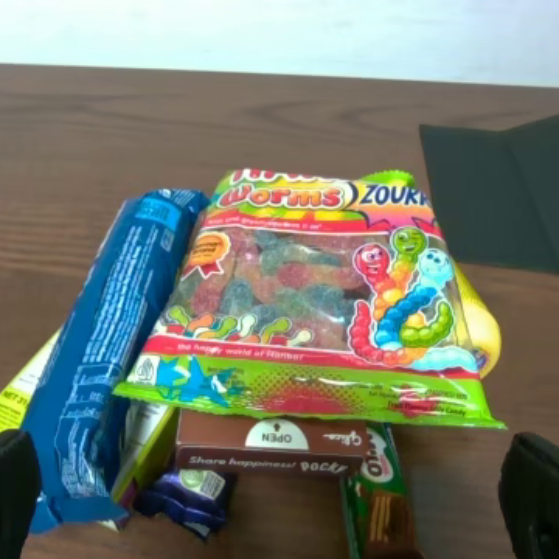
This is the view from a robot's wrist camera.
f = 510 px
How far does the arm still need to advance before the fingertips are even with the brown snack box at <225, 443>? Answer in a sentence. The axial distance from the jaws to the brown snack box at <225, 443> is 74 mm.
How far does the arm still need to advance before the fingertips are even with the blue packet at <73, 420>? Answer in a sentence. The axial distance from the jaws to the blue packet at <73, 420> is 70 mm.
Quick one: lateral offset from the jaws to the blue packet at <73, 420>? Answer in a sentence. Relative to the jaws, the side-to-side position of the blue packet at <73, 420> is 69 mm left.
Tell me the sideways offset of the brown snack box at <225, 443> relative to the end effector. Answer in a sentence. Laterally, the brown snack box at <225, 443> lies away from the gripper tips by 15 mm left.
